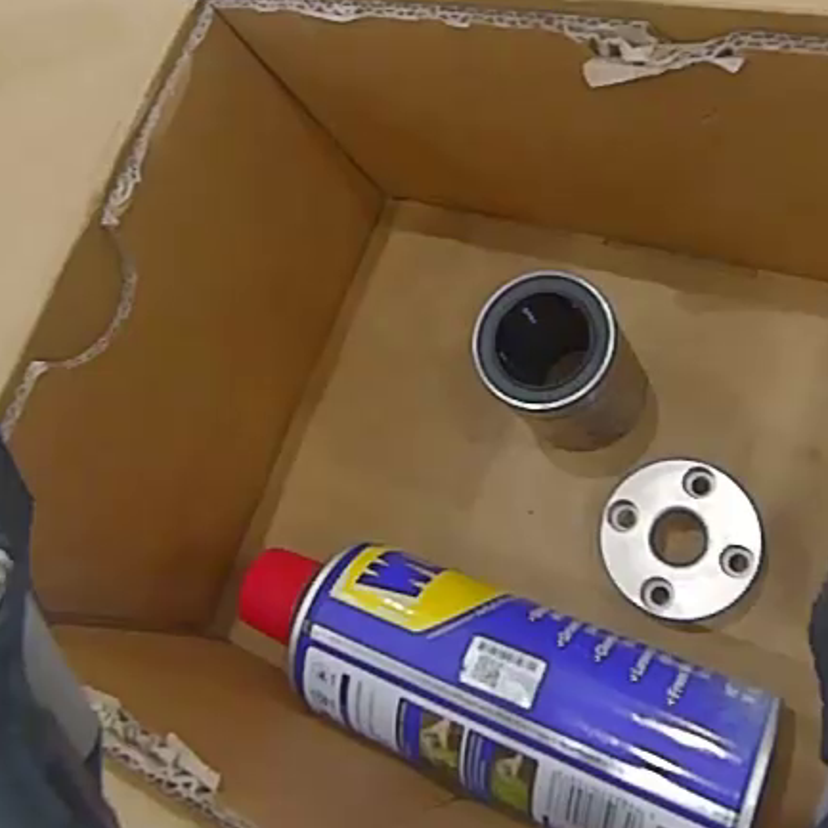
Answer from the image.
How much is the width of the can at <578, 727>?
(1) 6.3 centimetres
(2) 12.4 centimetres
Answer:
1
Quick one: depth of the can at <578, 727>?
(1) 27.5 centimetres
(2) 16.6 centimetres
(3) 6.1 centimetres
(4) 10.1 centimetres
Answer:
1
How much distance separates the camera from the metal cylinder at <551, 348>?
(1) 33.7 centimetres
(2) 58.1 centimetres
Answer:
1
